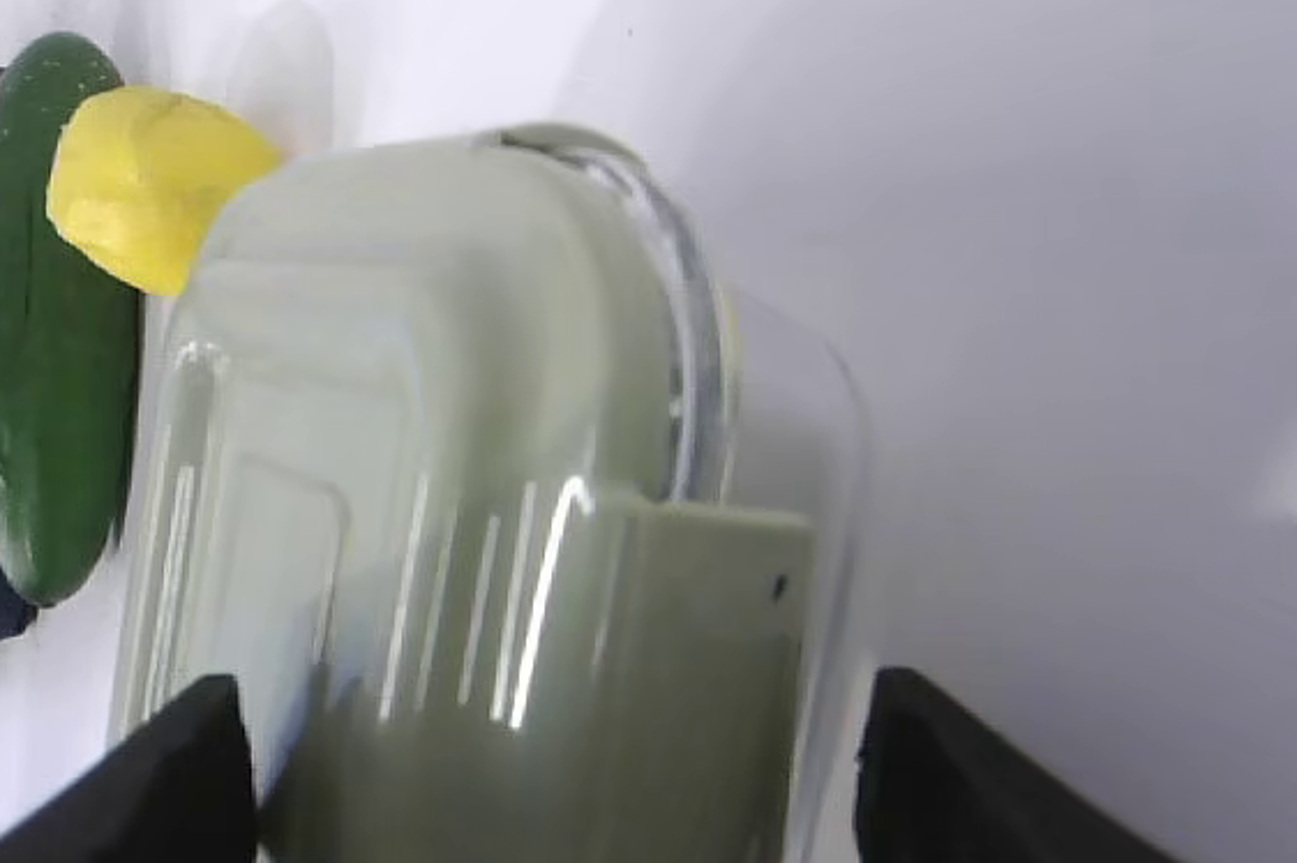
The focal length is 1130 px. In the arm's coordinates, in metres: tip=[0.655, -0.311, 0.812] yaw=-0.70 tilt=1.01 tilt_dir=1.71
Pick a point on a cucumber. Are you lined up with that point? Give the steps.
Cucumber: at (54, 321)
Going straight down, the gripper lands at: (552, 750)
Error right in the image ~ -0.247 m
Error up in the image ~ 0.119 m
Image right, in the arm's axes = (cos(yaw), sin(yaw)) = (cos(-0.70), sin(-0.70)) = (0.765, -0.644)
Image up, in the arm's axes = (-sin(yaw), cos(yaw)) = (0.644, 0.765)
Move = error right * image right + error up * image up = -0.247 * (0.765, -0.644) + 0.119 * (0.644, 0.765) = (-0.112, 0.250) m
New position = tip + move = (0.655, -0.311) + (-0.112, 0.250) = (0.543, -0.061) m
Distance to move = sqrt((-0.112)**2 + 0.250**2) = 0.274 m
Lined up (within 0.02 m)? 0.274 >= 0.02, so no
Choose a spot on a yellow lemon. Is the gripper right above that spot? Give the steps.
Yellow lemon: at (151, 160)
Going straight down, the gripper lands at: (552, 750)
Error right in the image ~ -0.151 m
Error up in the image ~ 0.129 m
Image right, in the arm's axes = (cos(yaw), sin(yaw)) = (cos(-0.70), sin(-0.70)) = (0.765, -0.644)
Image up, in the arm's axes = (-sin(yaw), cos(yaw)) = (0.644, 0.765)
Move = error right * image right + error up * image up = -0.151 * (0.765, -0.644) + 0.129 * (0.644, 0.765) = (-0.032, 0.196) m
New position = tip + move = (0.655, -0.311) + (-0.032, 0.196) = (0.623, -0.115) m
Distance to move = sqrt((-0.032)**2 + 0.196**2) = 0.199 m
Lined up (within 0.02 m)? 0.199 >= 0.02, so no
